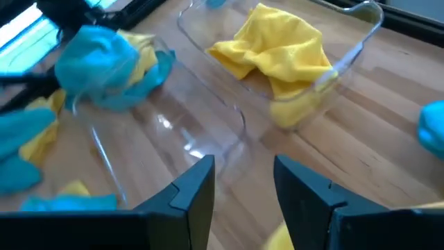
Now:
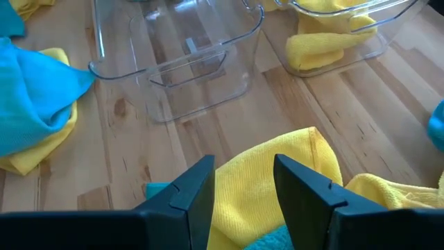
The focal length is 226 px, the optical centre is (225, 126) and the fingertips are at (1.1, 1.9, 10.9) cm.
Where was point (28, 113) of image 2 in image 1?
out of view
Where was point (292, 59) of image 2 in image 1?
[280, 122]
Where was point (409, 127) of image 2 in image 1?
[404, 144]
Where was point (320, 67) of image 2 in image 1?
[306, 116]
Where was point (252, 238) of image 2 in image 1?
out of view
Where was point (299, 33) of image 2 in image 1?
[278, 99]
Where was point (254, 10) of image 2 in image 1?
[235, 109]
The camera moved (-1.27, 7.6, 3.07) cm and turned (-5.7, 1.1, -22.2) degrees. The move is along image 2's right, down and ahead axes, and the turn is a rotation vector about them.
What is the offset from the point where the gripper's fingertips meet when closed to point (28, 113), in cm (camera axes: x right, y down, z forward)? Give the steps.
Same point in image 1: out of view, so can't triangulate
Estimated depth ≈ 24.5 cm
Right of the camera ≈ -21.7 cm
Down from the camera ≈ -1.4 cm
Offset = (right, down, depth) - fingertips = (-21.7, -1.4, 24.5) - (1.1, 1.9, 10.9) = (-22.8, -3.3, 13.6) cm
Between the fingers? no
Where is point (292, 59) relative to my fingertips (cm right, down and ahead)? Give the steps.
Same point in image 1: (280, 122)
Lens distortion: small
Corrected for the turn = (280, 122) rotated by (5.7, -1.1, 22.2) degrees = (277, 120)
Parallax in y = 120 - 59 = 61 px
Pixels from centre = 120 - 126 = -6 px
Depth = (focal length × move down - pixels from centre × move ahead) / parallax = (226 × 7.6 - (-6) × 3.07) / 61 = (1717.6 - (-18.42)) / 61 = 1736.02 / 61 = 28.5 cm
Right of the camera = (x - centre x) × depth / focal length = (292 - 225) × 28.5 / 226 = 8.4 cm
Down from the camera = (y - centre y) × depth / focal length = (59 - 126) × 28.5 / 226 = -8.4 cm
Offset = (right, down, depth) - fingertips = (8.4, -8.4, 28.5) - (1.1, 1.9, 10.9) = (7.3, -10.3, 17.6) cm
Between the fingers? no
